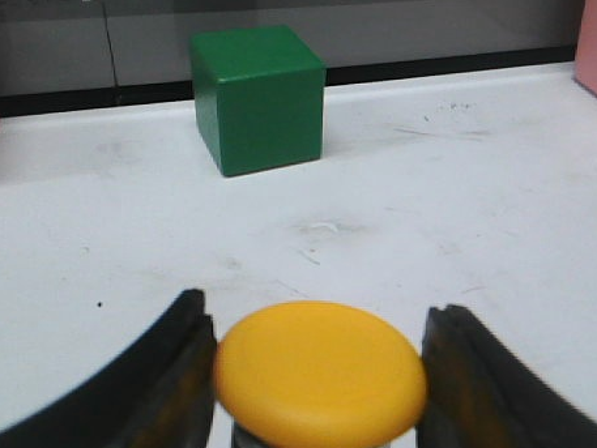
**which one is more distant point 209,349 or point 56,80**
point 56,80

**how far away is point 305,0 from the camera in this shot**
~334 mm

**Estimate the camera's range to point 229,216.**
~270 mm

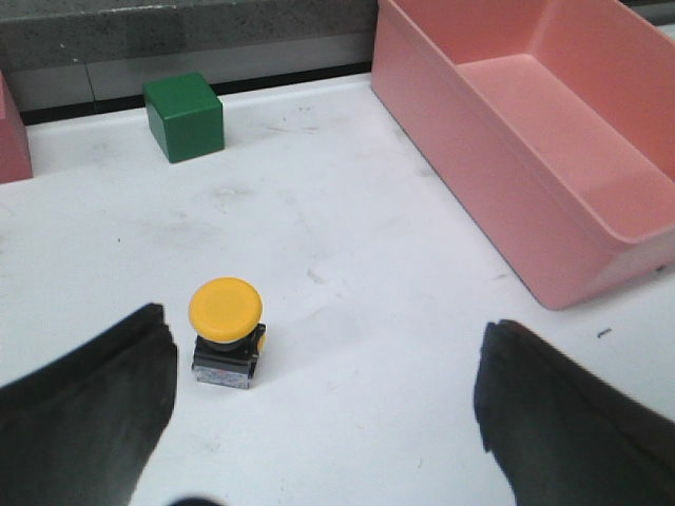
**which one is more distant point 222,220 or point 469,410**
point 222,220

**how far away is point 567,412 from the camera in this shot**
~83 mm

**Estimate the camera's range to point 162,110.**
~400 mm

